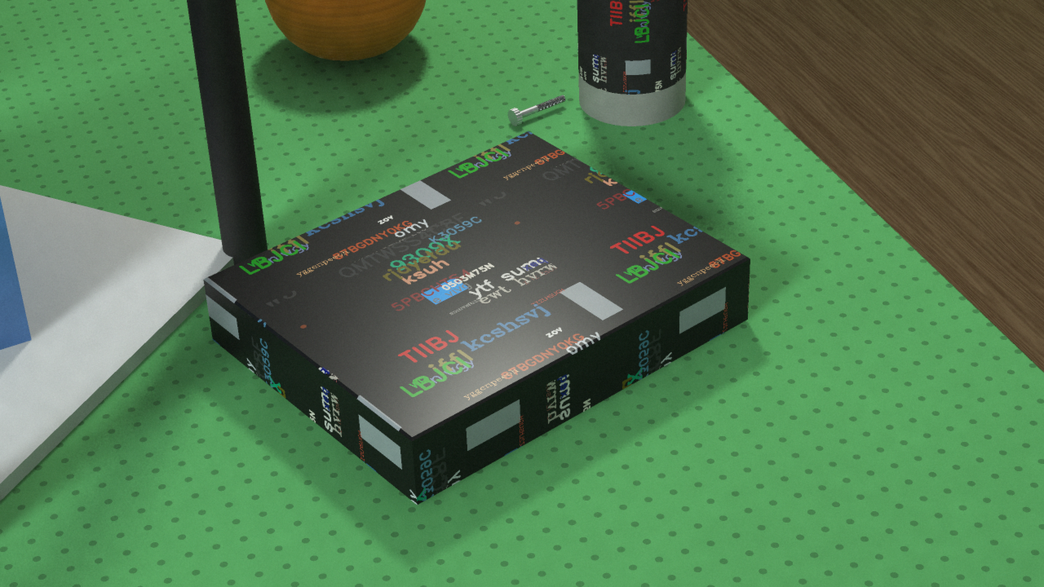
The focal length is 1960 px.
What's the range from the camera to the point at (834, 92)? Round it. -> The depth at the point at (834, 92) is 207 centimeters.
What's the spatial distance between the bolt at (519, 115) and the box at (475, 310)? Round it. -> Measured point to point, the bolt at (519, 115) and the box at (475, 310) are 17 centimeters apart.
Need the camera-distance difference: the bolt at (519, 115) minus the point at (223, 148). Round it. -> The depth of the bolt at (519, 115) exceeds that of the point at (223, 148) by 11 centimeters.
I need to know if the point at (687, 315) is closer than 30 centimeters to the camera. (yes/no) -> no
Order the point at (797, 106) and the box at (475, 310) by distance to the camera: which is closest? -> Looking at the point at (797, 106) and the box at (475, 310), what sits nearer the lens is the box at (475, 310).
I want to know how far the point at (145, 458) is from the camera. Round it. -> Along the camera's viewing axis, the point at (145, 458) is 64 centimeters out.
The point at (475, 302) — depth? Round it. -> Along the camera's viewing axis, the point at (475, 302) is 66 centimeters out.
